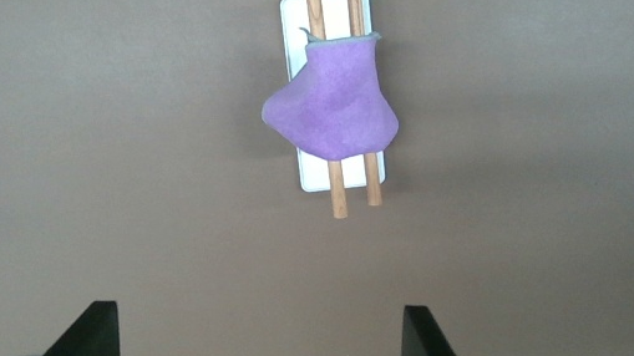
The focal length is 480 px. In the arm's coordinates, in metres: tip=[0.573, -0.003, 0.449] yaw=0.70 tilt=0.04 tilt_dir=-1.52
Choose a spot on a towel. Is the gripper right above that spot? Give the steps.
Towel: pixel (333, 110)
Where the gripper would land: (294, 155)
Error right in the image ≈ 0.042 m
Error up in the image ≈ 0.063 m
Image right, in the arm's axes = (cos(yaw), sin(yaw)) = (cos(0.70), sin(0.70)) = (0.765, 0.644)
Image up, in the arm's axes = (-sin(yaw), cos(yaw)) = (-0.644, 0.765)
Move = error right · image right + error up · image up = 0.042 · (0.765, 0.644) + 0.063 · (-0.644, 0.765) = (-0.008, 0.075) m
New position = tip + move = (0.573, -0.003) + (-0.008, 0.075) = (0.565, 0.072) m
Length of the move = √((-0.008)² + 0.075²) = 0.075 m
Lined up (within 0.02 m)? 0.075 ≥ 0.02, so no
